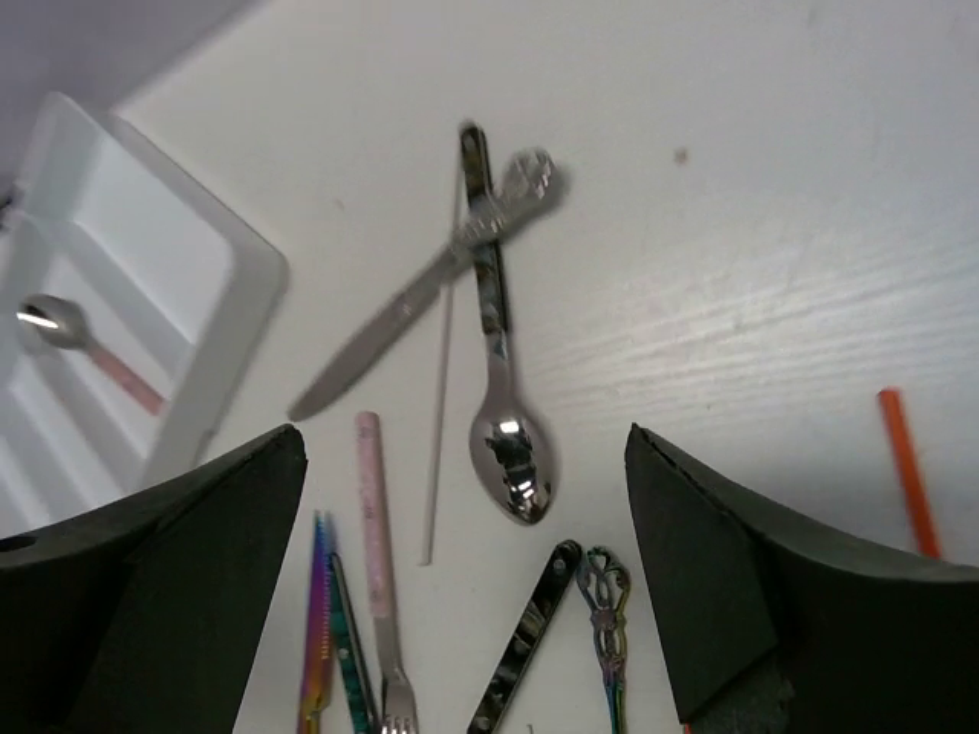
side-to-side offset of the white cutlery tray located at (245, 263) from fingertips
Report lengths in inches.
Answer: 5.7 inches to the left
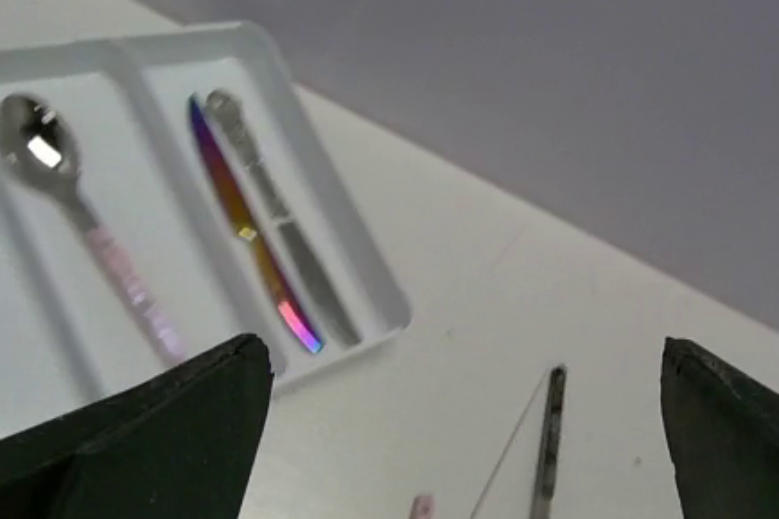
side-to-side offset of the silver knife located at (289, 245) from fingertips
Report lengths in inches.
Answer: 5.6 inches to the left
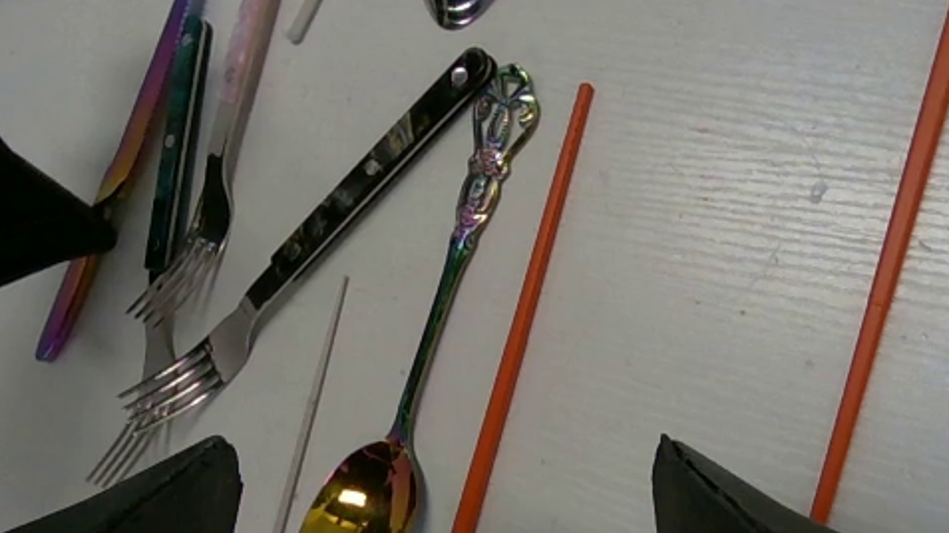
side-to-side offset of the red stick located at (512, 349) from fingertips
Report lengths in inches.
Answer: 0.7 inches to the right
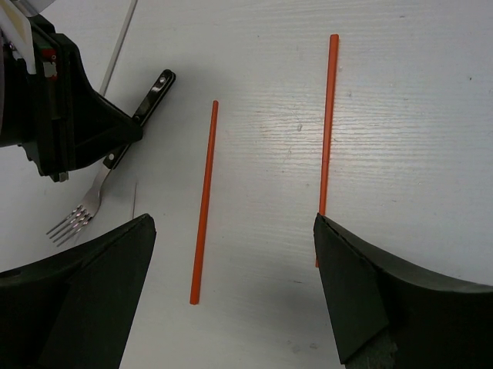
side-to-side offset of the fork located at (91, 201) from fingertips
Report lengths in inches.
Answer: 6.3 inches to the left
